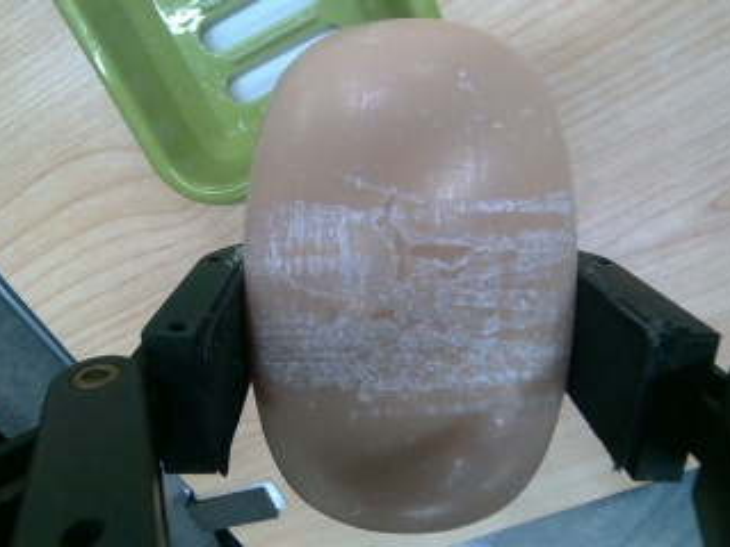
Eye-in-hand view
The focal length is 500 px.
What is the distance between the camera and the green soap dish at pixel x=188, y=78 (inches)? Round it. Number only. 6
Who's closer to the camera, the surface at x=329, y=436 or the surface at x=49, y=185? surface at x=329, y=436
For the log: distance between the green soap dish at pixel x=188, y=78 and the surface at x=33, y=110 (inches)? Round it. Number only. 3
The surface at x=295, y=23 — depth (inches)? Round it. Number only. 6
